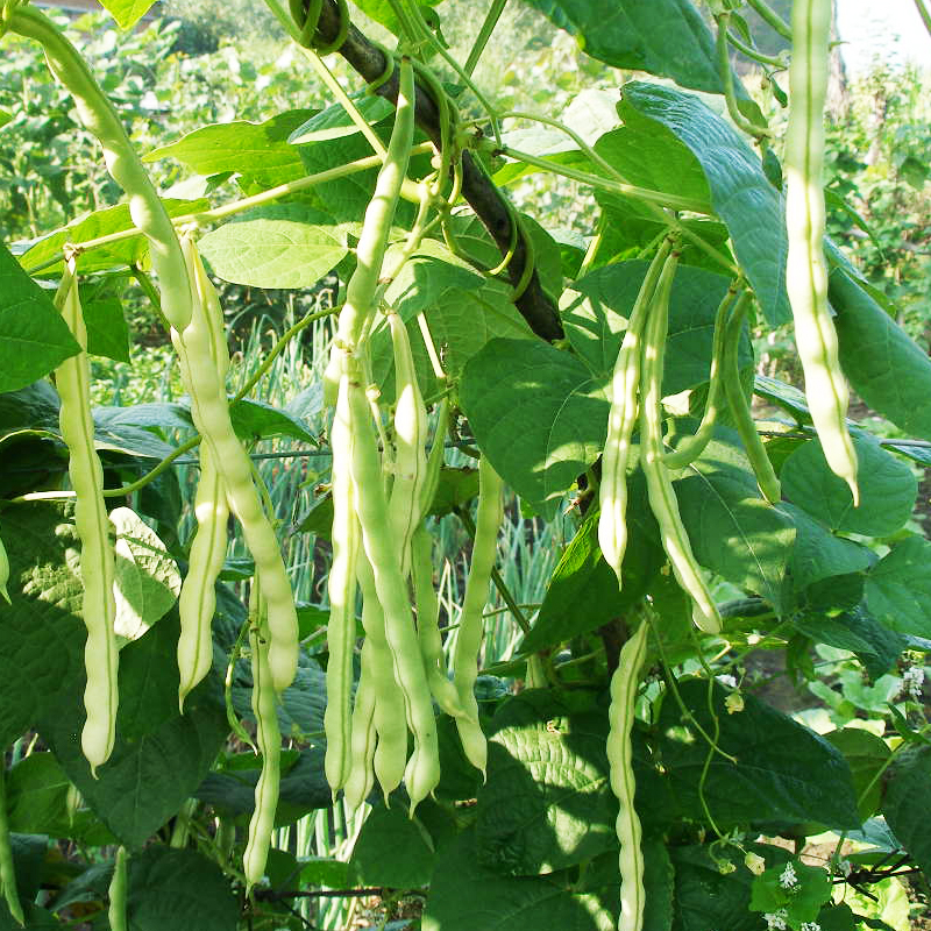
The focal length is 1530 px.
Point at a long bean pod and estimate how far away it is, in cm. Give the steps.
Location: (90, 531)
Edge pixels: (69, 262), (104, 761)
Size in the image = √((104 - 69)² + (761 - 262)²) = 500 px
Physical size ≈ 17.0 cm
Depth = focal length · physical size / size in the image = 1530 · 17.0 / 500 = 52.0 cm
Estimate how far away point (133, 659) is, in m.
0.623
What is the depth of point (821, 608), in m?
0.620
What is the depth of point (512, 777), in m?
0.621
